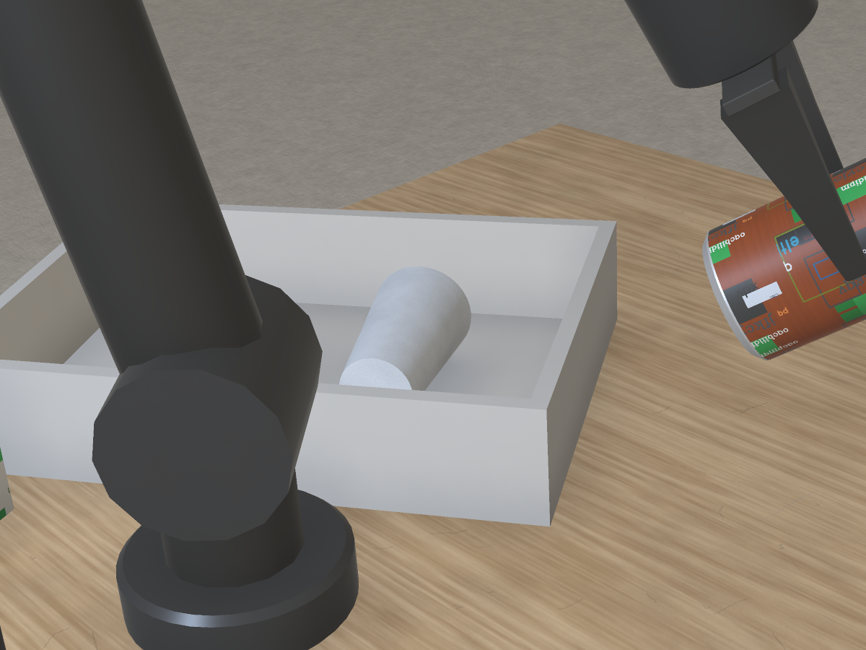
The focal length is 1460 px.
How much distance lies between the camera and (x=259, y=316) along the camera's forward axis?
704 millimetres

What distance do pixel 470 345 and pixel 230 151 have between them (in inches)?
124.97

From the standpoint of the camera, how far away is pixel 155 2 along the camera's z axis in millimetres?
5686

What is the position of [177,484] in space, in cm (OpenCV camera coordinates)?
(-11.9, 7.4, 67.9)

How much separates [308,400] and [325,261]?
1.186 feet

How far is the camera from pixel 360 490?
32.90 inches

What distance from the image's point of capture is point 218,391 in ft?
2.149

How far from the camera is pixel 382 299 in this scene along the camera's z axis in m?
0.944

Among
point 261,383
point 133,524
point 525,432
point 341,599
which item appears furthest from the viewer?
point 133,524

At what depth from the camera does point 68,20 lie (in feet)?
1.973

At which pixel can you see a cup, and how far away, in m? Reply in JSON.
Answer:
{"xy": [409, 331], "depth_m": 0.907}

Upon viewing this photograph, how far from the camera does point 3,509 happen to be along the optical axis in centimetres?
85.4

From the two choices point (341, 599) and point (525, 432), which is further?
point (525, 432)

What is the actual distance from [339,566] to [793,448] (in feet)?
0.978

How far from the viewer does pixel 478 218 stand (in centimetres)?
102.2

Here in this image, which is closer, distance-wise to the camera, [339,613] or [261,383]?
[261,383]

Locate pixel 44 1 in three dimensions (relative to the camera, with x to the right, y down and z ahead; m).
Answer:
(-0.159, -0.132, 0.597)

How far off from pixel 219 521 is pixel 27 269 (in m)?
2.886
